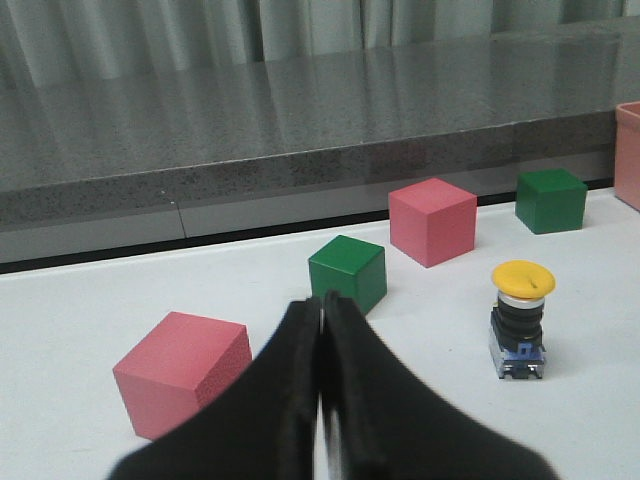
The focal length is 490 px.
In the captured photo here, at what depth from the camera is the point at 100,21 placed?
39.83 inches

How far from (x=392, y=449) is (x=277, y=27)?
1105mm

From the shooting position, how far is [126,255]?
0.561 metres

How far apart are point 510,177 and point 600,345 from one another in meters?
0.236

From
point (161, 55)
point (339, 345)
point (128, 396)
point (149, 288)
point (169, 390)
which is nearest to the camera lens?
point (339, 345)

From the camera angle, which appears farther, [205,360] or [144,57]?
[144,57]

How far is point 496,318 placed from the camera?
34.1cm

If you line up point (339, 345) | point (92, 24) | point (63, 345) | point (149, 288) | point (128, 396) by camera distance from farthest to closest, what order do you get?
point (92, 24) > point (149, 288) > point (63, 345) > point (128, 396) > point (339, 345)

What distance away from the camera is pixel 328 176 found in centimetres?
52.9

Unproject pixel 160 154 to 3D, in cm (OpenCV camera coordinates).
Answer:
(-18.1, -7.1, 55.5)

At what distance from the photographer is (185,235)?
0.551 meters

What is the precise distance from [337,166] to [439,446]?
1.550ft

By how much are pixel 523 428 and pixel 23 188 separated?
1.625ft

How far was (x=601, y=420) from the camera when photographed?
30.4 cm

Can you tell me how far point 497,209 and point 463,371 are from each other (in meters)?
0.256

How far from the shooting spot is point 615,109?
0.522 metres

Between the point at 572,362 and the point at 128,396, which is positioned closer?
the point at 128,396

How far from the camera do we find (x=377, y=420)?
0.212 ft

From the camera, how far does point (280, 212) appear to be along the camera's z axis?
0.549m

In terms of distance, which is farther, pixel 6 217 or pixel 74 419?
pixel 6 217

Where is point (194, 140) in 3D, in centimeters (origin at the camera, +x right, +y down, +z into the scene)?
(-15.2, -9.3, 59.0)

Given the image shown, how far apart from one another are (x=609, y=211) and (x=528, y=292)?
286 mm

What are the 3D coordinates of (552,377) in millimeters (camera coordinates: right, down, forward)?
(159, 109, 339)
